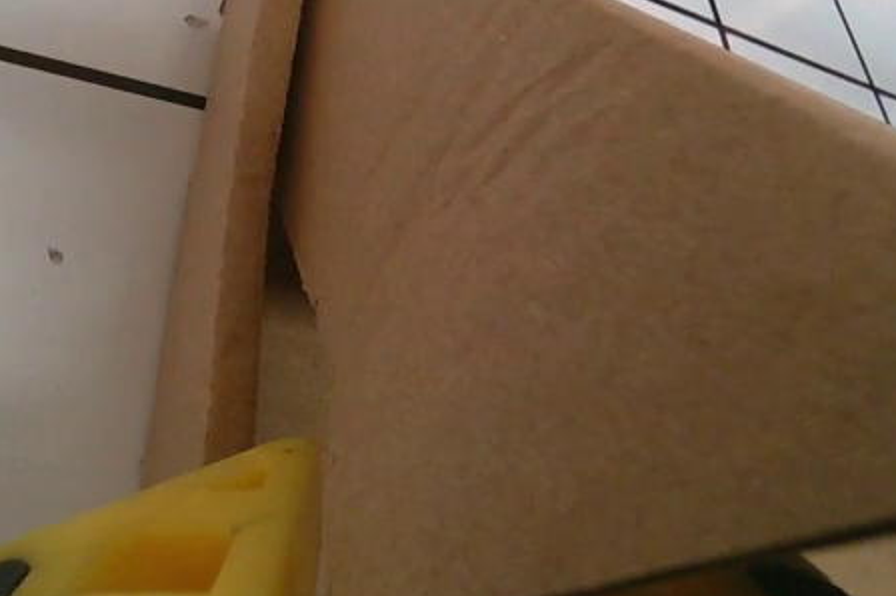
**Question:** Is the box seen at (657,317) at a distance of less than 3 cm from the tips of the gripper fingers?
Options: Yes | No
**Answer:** No

